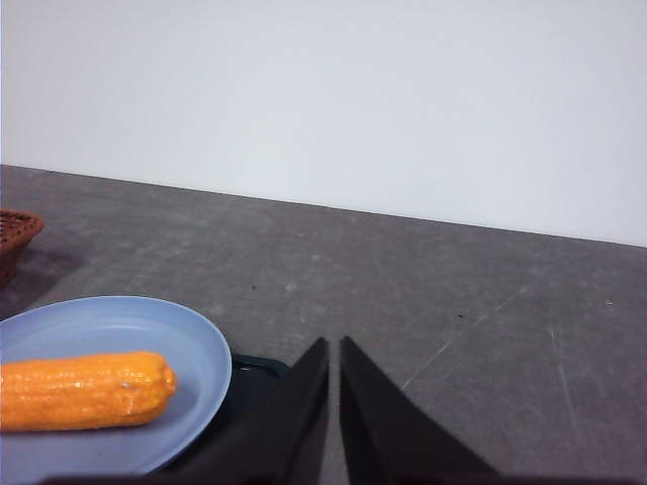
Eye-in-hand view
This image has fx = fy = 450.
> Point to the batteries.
not found
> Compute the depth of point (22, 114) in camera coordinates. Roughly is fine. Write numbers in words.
thirty inches
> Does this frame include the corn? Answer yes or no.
yes
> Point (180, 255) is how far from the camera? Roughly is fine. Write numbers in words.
twenty-two inches
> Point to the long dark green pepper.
no long dark green pepper in this image
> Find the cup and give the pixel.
not in view
